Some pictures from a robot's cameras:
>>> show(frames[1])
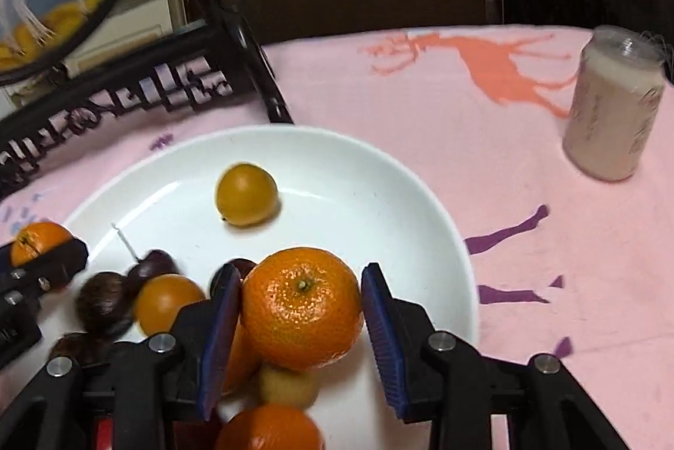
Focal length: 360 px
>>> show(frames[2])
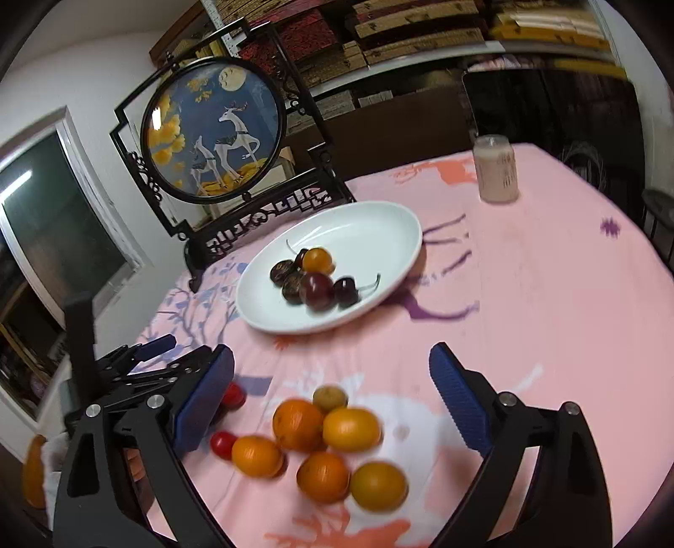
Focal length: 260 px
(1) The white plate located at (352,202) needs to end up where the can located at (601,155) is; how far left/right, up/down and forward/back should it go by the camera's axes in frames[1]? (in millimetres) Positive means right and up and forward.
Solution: 166, 29, -28
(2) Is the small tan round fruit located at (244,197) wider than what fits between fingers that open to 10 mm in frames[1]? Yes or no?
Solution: yes
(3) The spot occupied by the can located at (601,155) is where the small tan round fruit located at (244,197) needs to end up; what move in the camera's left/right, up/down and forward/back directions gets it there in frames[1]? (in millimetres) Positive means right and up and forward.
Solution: 227, 26, -26
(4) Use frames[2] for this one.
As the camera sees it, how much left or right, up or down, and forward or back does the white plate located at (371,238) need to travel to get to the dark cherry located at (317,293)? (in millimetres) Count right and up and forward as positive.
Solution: -70, -71, -96
